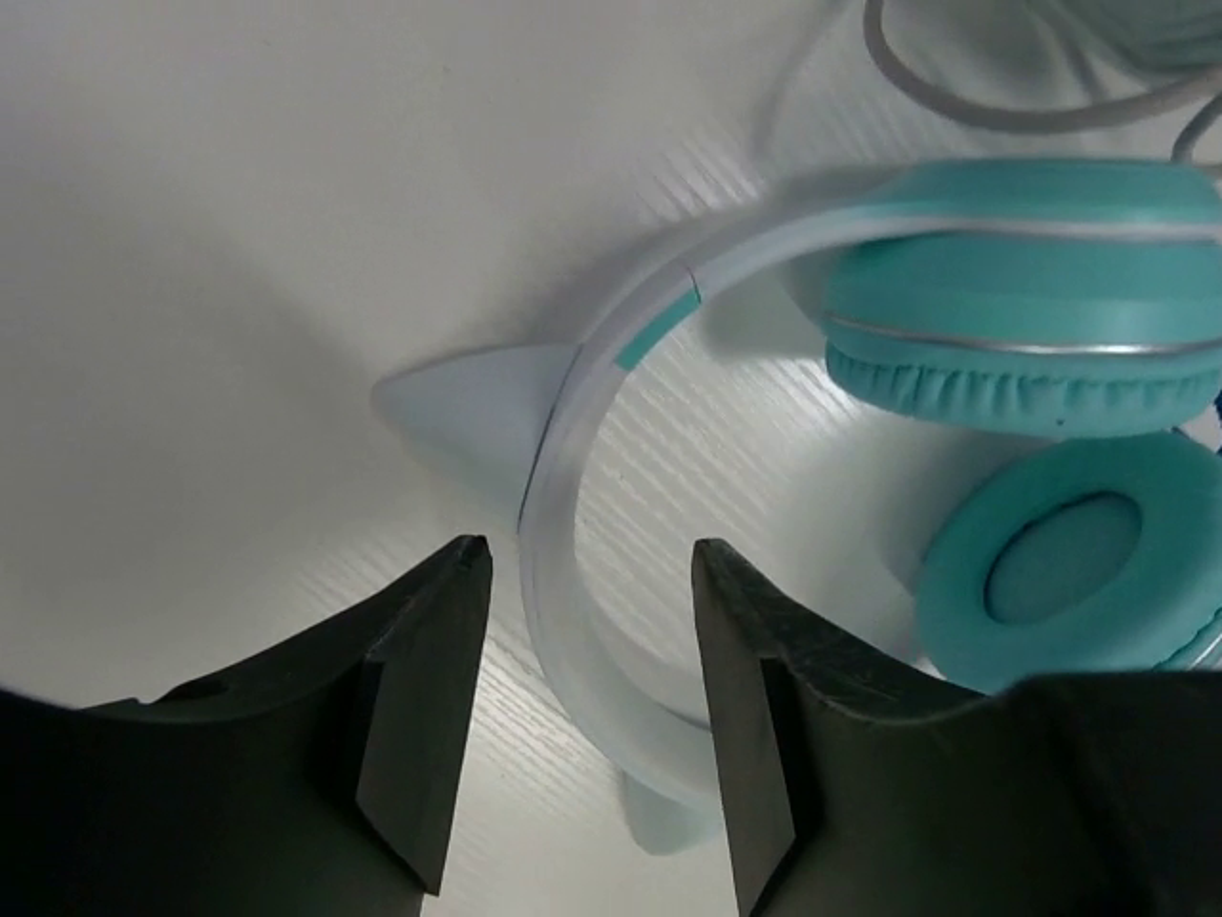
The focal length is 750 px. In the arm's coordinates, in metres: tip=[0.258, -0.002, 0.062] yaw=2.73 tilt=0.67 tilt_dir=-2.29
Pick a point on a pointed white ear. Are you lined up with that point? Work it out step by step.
Pointed white ear: pixel (478, 409)
Where the gripper would land if lowered straight down: (555, 491)
Error right in the image ≈ -0.017 m
Error up in the image ≈ 0.020 m
Image right, in the arm's axes = (cos(yaw), sin(yaw)) = (cos(2.73), sin(2.73)) = (-0.916, 0.400)
Image up, in the arm's axes = (-sin(yaw), cos(yaw)) = (-0.400, -0.916)
Move = error right × image right + error up × image up = -0.017 × (-0.916, 0.400) + 0.020 × (-0.400, -0.916) = (0.008, -0.025) m
Target = tip + move = (0.258, -0.002) + (0.008, -0.025) = (0.266, -0.027) m
Distance to move = √(0.008² + (-0.025)²) = 0.026 m
Lined up (within 0.02 m)? 0.026 ≥ 0.02, so no
